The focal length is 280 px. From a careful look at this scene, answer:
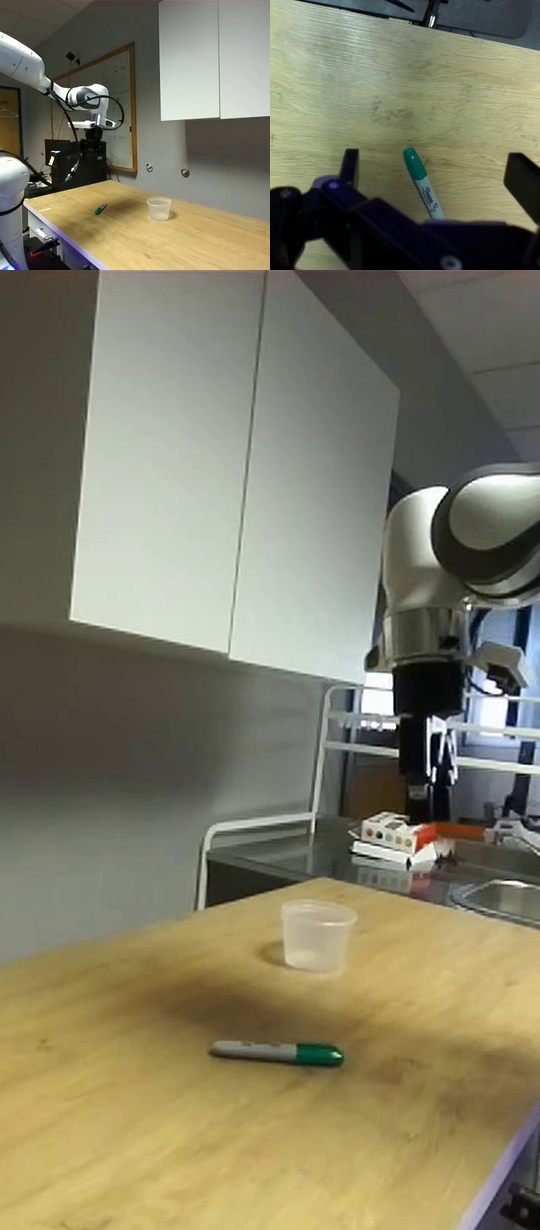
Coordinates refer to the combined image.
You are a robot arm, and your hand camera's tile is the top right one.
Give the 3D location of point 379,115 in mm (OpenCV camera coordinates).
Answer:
(-39, -30, 419)

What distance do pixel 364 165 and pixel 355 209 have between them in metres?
0.342

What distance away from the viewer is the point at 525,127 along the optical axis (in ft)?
1.533

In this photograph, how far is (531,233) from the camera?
0.316ft

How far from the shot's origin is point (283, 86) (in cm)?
38.6

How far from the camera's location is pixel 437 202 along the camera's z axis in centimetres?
44.7

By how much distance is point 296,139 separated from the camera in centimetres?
40.4

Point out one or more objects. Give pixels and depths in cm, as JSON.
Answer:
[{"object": "marker", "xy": [425, 187], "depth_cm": 43.5}]

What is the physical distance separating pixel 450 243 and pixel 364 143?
13.95 inches

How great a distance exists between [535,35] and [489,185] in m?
1.174

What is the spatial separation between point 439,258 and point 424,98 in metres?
0.366

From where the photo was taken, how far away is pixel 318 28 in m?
0.381

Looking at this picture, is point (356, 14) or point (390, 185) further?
point (390, 185)

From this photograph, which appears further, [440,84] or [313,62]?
[440,84]

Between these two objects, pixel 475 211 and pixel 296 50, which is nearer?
pixel 296 50

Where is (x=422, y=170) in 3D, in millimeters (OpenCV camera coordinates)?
(27, 55, 432)

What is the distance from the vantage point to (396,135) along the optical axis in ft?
1.411

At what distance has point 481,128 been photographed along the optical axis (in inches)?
17.85
